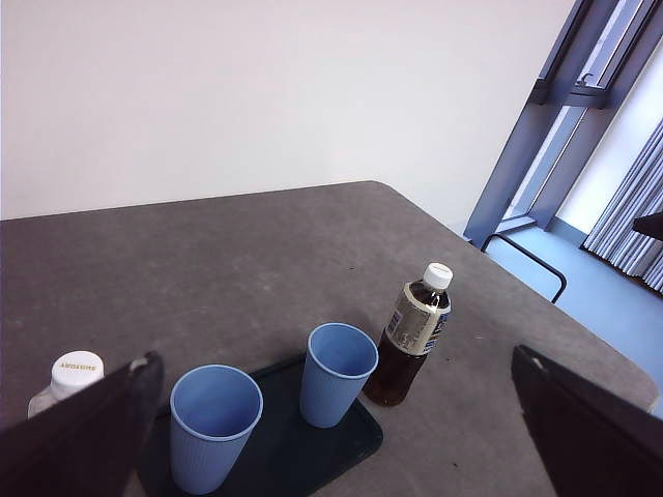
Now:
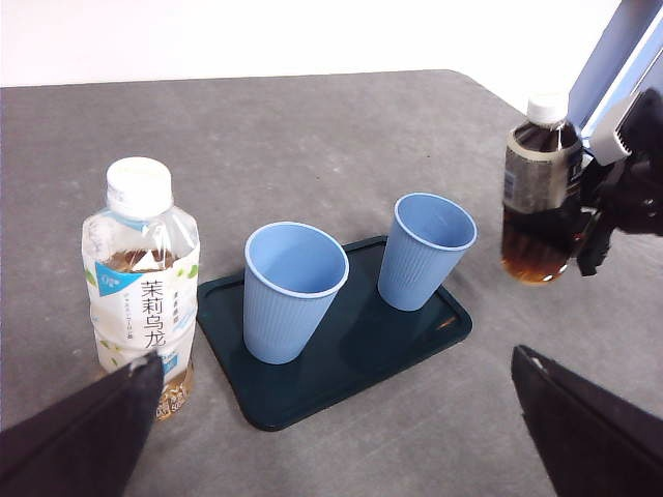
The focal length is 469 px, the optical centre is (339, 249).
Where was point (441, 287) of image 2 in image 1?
[356, 401]
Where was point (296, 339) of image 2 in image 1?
[218, 472]
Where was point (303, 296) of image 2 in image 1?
[219, 440]
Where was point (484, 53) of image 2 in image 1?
[403, 164]
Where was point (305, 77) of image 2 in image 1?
[241, 196]
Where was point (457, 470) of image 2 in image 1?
out of view
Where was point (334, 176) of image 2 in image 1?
[264, 295]
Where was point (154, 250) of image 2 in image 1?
hidden
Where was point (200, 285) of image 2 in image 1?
hidden
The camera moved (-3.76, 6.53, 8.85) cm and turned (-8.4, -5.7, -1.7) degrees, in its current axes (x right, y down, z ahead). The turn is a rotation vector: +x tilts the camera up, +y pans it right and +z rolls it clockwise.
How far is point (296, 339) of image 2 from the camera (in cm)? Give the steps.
Same point in image 1: (218, 472)
Lens distortion: small
Corrected for the turn = (218, 472) rotated by (8.4, 5.7, 1.7) degrees = (267, 386)
Shift in y = 386 - 339 = 47 px
Pixels from centre = 386 - 249 = 137 px
Depth = (focal length × move down - pixels from centre × move ahead) / shift = (469 × 6.53 - 137 × 8.85) / 47 = (3062.57 - 1212.45) / 47 = 1850.12 / 47 = 39.4 cm
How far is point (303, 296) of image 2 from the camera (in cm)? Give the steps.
Same point in image 1: (219, 440)
Lens distortion: small
Corrected for the turn = (219, 440) rotated by (8.4, 5.7, 1.7) degrees = (268, 358)
Shift in y = 358 - 296 = 62 px
Pixels from centre = 358 - 249 = 109 px
Depth = (focal length × move down - pixels from centre × move ahead) / shift = (469 × 6.53 - 109 × 8.85) / 62 = (3062.57 - 964.65) / 62 = 2097.92 / 62 = 33.8 cm
